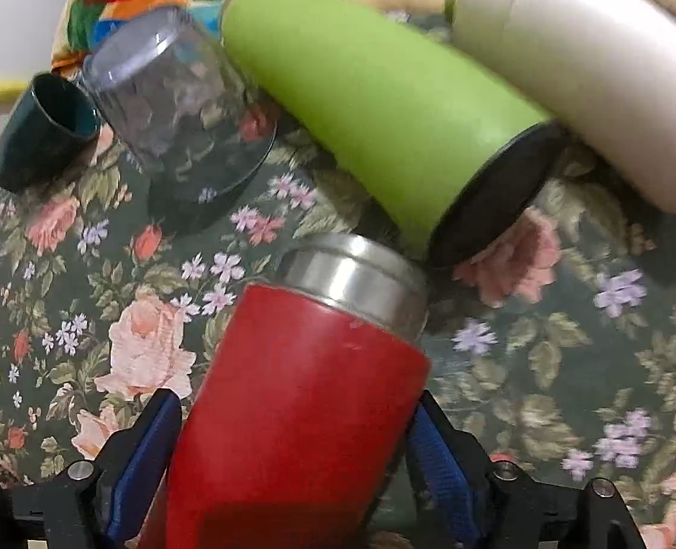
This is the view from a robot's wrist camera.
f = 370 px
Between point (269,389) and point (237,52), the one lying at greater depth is point (237,52).
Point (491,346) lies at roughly 5.1 in from the camera.
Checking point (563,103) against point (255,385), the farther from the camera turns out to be point (563,103).
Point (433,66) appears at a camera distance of 4.0 in.
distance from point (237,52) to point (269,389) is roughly 6.3 in
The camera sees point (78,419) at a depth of 5.8 in.
